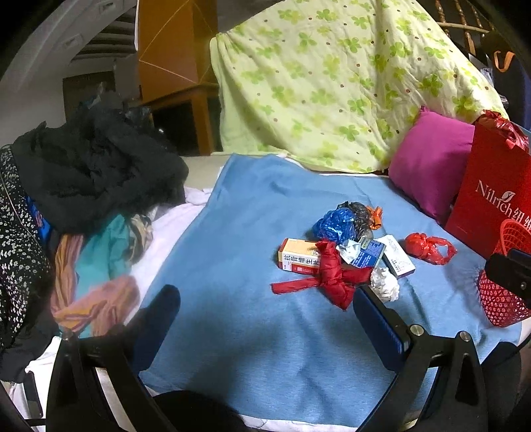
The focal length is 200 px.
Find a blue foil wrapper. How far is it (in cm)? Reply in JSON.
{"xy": [336, 227], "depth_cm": 38.9}
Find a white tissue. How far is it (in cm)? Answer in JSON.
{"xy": [384, 284], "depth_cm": 27.8}
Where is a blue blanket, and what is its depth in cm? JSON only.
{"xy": [286, 356], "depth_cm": 24.8}
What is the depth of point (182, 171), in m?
0.689
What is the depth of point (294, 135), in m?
0.871
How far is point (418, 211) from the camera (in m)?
0.506
